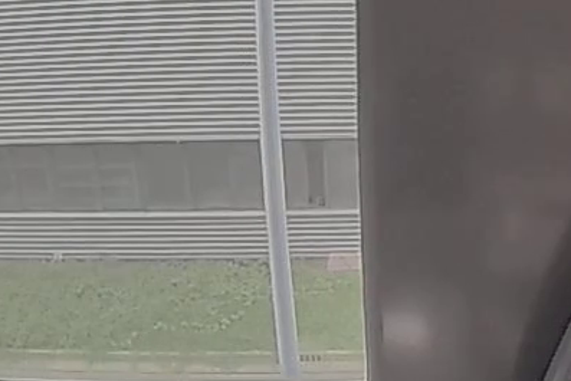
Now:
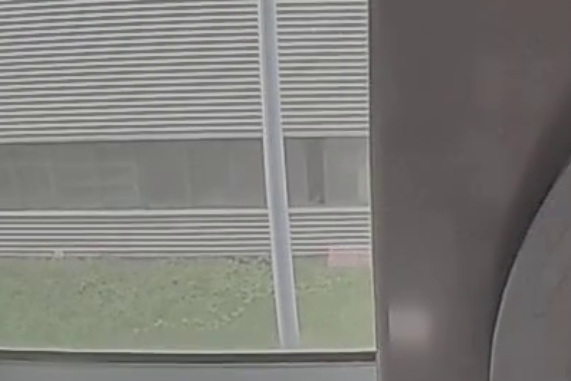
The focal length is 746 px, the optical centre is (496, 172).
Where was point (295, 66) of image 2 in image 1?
[295, 66]
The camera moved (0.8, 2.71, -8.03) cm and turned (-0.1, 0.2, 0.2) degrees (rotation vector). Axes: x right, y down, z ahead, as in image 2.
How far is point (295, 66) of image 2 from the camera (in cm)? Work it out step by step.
In image 1: (295, 66)
Lens distortion: small
Corrected for the turn = (295, 66) rotated by (0.1, -0.2, -0.2) degrees = (292, 65)
Parallax in x = 292 − 295 = -3 px, too small to triangulate
Depth by eye ≈ 98.2 cm
